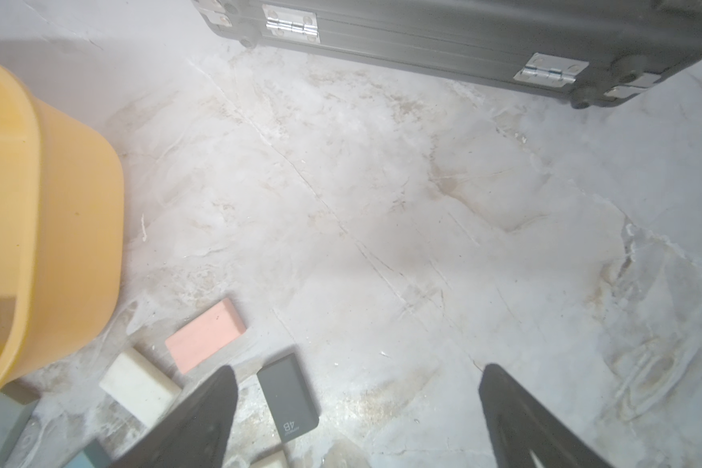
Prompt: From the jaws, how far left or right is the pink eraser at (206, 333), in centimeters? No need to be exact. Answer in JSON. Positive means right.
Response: {"right_cm": -10}

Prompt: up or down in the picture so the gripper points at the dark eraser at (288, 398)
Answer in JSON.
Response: {"answer": "down"}

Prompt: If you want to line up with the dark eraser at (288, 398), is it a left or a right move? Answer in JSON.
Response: {"answer": "left"}

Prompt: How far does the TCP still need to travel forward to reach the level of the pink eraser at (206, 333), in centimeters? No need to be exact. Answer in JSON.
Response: {"answer_cm": 6}

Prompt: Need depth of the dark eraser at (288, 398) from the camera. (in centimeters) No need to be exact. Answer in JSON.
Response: {"answer_cm": 17}

